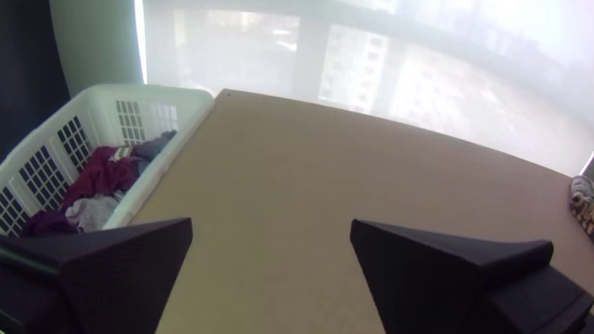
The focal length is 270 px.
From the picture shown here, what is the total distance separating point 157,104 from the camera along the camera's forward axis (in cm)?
57.0

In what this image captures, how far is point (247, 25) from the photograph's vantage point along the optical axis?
0.67 metres

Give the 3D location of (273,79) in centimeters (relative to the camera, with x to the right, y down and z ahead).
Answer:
(-6.6, -26.1, 77.6)

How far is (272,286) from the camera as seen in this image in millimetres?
277

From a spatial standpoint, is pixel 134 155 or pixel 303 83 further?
pixel 303 83

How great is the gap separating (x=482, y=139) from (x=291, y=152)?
2.367 feet

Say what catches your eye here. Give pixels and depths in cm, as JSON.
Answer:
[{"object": "maroon garment", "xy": [101, 175], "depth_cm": 48.3}]

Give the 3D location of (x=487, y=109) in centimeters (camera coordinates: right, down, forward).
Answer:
(61.4, -17.5, 69.9)

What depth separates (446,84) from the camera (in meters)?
0.69

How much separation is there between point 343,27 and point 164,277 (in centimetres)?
71.7

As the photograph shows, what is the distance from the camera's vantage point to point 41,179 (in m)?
0.43

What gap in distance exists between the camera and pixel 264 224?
0.34 meters

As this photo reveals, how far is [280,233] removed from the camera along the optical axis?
1.085 ft

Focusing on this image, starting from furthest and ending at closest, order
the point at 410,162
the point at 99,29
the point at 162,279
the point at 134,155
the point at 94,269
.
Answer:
the point at 99,29 > the point at 134,155 > the point at 410,162 > the point at 162,279 > the point at 94,269

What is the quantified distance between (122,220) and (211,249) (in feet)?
0.41

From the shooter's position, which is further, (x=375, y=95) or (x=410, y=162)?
(x=375, y=95)

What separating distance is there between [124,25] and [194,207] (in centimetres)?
82.0

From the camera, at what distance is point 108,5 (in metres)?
0.67
